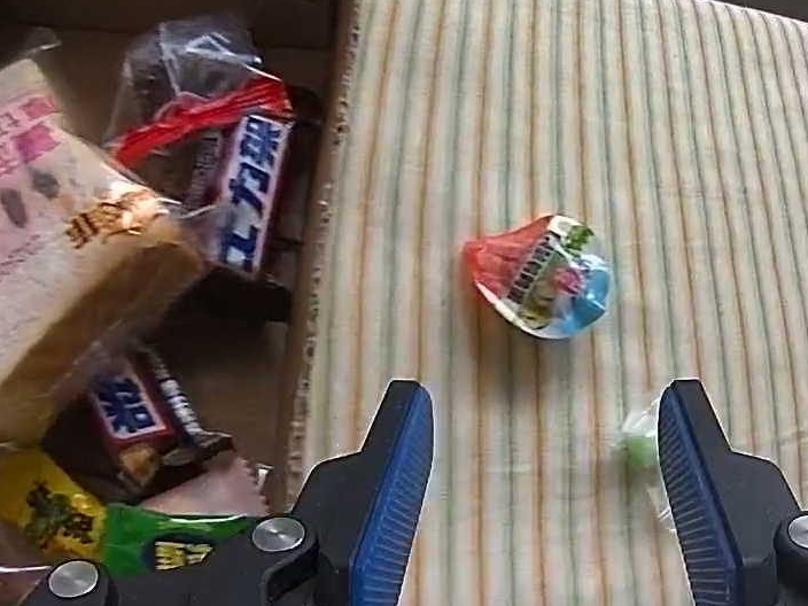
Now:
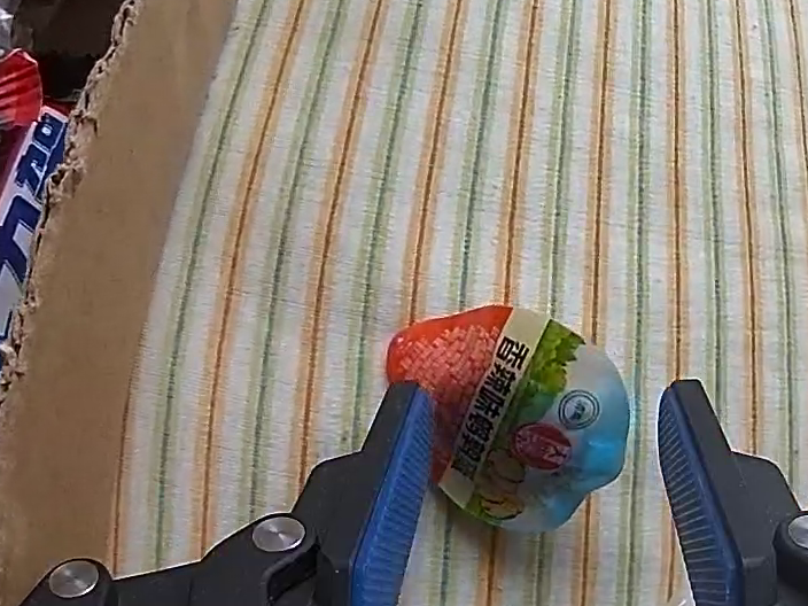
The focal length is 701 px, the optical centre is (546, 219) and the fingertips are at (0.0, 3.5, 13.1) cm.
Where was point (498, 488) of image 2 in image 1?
[538, 307]
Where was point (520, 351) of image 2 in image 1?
[548, 232]
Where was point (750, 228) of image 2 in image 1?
[678, 179]
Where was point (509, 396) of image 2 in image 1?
[548, 258]
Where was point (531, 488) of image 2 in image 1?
[559, 307]
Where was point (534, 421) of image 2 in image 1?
[564, 266]
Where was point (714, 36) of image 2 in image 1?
[648, 63]
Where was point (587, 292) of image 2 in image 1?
[580, 217]
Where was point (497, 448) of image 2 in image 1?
[542, 279]
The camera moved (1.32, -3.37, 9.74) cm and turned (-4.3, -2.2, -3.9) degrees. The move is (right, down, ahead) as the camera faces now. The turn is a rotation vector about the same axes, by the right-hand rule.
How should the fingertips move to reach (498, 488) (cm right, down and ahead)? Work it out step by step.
Same point in image 1: (538, 307)
Lens distortion: small
With the camera's turn undone = (538, 307) rotated by (4.3, 2.2, 3.9) degrees = (561, 254)
Disparity in y = 254 − 488 = -234 px
Pixels from centre = 254 − 219 = 35 px
Depth = (focal length × move down − pixels from centre × move ahead) / disparity = (701 × (-3.37) − 35 × 9.74) / (-234) = (-2362.37 − 340.9) / (-234) = -2703.27 / (-234) = 11.6 cm
Right of the camera ≈ -0.8 cm
Down from the camera ≈ 4.6 cm
Offset = (right, down, depth) − fingertips = (-0.8, 4.6, 11.6) − (0.0, 3.5, 13.1) = (-0.8, 1.1, -1.5) cm
Is that point where the fingertips would close? yes
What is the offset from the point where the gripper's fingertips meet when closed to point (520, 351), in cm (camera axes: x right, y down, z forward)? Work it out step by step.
Same point in image 1: (548, 232)
Lens distortion: small
With the camera's turn undone = (548, 232) rotated by (4.3, 2.2, 3.9) degrees = (576, 180)
Disparity in y = 180 − 351 = -171 px
Pixels from centre = 180 − 219 = -39 px
Depth = (focal length × move down − pixels from centre × move ahead) / disparity = (701 × (-3.37) − (-39) × 9.74) / (-171) = (-2362.37 − (-379.86)) / (-171) = -1982.51 / (-171) = 11.6 cm
Right of the camera = (x − centre x) × depth / focal length = (520 − 546) × 11.6 / 701 = -0.4 cm
Down from the camera = (y − centre y) × depth / focal length = (351 − 219) × 11.6 / 701 = 2.2 cm
Offset = (right, down, depth) − fingertips = (-0.4, 2.2, 11.6) − (0.0, 3.5, 13.1) = (-0.4, -1.3, -1.5) cm
Is that point where the fingertips would close? maybe
